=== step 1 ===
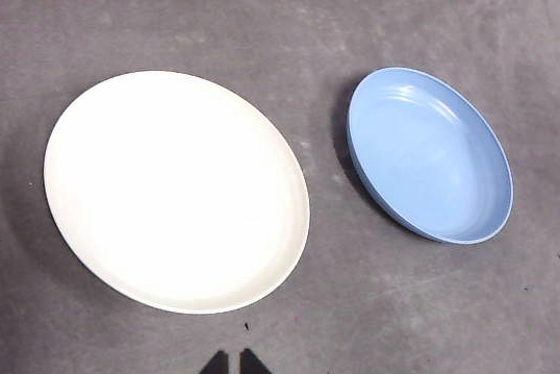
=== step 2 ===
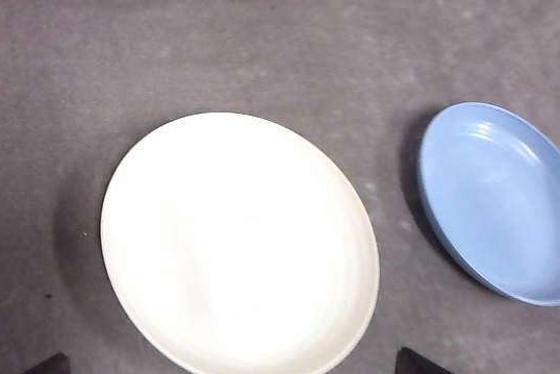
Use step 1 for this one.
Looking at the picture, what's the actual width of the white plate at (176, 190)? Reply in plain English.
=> It's about 20.2 centimetres across.
